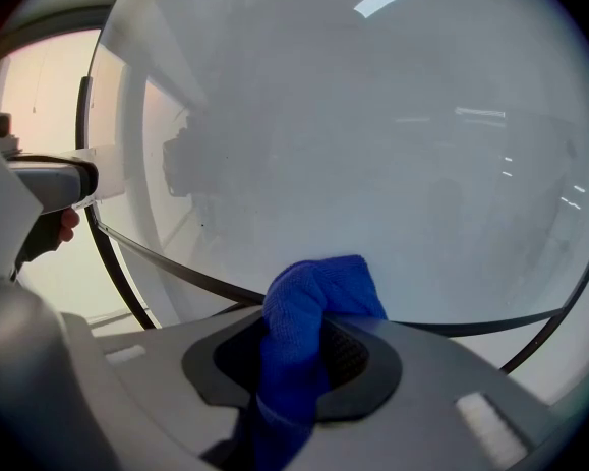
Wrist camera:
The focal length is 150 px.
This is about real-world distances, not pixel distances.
how far between the point at (183, 326) and the point at (336, 338)
Round it. Answer in a sentence.
Answer: It's about 3 inches.
is the point at (336, 338) further away than 5 inches from cam
Reply YES or NO.
Answer: NO
Compute the depth of the point at (296, 295) in camera coordinates. Round it. Tell me briefly.
Answer: Looks like 3 inches.
So how far is the point at (304, 306) from the point at (212, 333)? Round it. Tell me briefly.
Answer: Approximately 2 inches.
